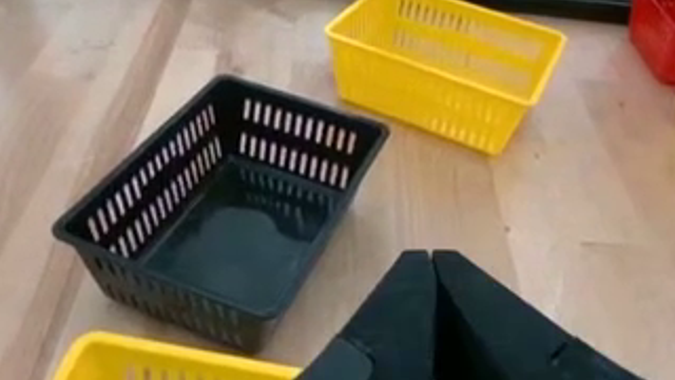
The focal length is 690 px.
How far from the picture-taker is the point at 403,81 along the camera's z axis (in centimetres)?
45.1

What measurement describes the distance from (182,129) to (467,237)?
0.573ft

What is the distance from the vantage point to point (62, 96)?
46.6 centimetres

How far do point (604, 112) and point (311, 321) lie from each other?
308mm

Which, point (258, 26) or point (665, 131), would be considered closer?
point (665, 131)

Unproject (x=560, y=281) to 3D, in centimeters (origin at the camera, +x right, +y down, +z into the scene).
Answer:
(12.5, 5.1, 38.2)

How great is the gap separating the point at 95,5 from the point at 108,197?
29.6cm

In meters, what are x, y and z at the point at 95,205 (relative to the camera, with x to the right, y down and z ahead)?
(-0.113, 0.007, 0.324)

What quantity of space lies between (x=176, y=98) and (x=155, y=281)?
20.9 centimetres

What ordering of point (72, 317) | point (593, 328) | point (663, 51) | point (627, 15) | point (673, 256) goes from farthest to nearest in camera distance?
point (627, 15) > point (663, 51) > point (673, 256) > point (593, 328) > point (72, 317)

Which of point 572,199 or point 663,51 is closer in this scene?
point 572,199

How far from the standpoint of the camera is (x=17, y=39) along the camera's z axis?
1.685ft

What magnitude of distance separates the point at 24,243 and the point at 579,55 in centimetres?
45.9

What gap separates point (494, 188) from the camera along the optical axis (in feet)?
1.431

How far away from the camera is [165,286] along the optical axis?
0.977 feet

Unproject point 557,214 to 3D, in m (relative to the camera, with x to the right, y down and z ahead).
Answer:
(0.139, 0.015, 0.425)

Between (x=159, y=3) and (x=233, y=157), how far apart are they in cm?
22.5

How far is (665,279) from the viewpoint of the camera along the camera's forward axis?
1.282 feet

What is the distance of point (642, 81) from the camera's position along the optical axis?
0.564 meters

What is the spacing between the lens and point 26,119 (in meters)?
0.442

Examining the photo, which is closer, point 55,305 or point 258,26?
point 55,305

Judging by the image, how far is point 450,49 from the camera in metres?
0.537

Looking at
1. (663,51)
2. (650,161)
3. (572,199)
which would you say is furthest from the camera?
(663,51)
